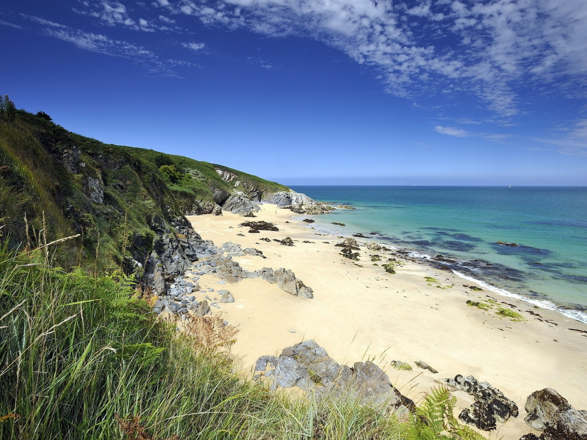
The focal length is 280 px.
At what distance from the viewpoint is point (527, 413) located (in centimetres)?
651

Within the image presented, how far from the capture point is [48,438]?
1974 mm

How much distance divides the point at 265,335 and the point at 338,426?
631 cm

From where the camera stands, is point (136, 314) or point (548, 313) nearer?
point (136, 314)

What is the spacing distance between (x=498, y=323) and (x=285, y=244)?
1588cm

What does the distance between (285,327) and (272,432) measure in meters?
6.91

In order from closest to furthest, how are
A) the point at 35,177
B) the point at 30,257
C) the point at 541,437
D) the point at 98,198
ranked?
the point at 30,257 → the point at 541,437 → the point at 35,177 → the point at 98,198

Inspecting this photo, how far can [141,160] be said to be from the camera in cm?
1862

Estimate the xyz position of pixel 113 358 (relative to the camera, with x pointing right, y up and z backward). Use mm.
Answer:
(-1627, -1270, -2755)

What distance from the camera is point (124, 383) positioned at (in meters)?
2.60

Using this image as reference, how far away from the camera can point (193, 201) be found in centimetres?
3463

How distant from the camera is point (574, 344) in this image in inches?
415

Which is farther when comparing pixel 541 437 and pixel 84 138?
pixel 84 138

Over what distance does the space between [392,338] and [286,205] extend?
5236 centimetres

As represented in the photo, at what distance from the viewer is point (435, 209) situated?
226 ft

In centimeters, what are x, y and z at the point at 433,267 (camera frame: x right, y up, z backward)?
(1104, -371, -2126)

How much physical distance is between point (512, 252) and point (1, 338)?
111 feet

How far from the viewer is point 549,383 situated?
796 centimetres

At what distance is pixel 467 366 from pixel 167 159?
140 feet

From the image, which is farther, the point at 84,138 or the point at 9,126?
the point at 84,138

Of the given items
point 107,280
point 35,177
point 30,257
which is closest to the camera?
point 30,257

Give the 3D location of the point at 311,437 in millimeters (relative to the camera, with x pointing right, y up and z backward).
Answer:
(197, -2134, -2778)

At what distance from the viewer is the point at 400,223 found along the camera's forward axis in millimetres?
45444
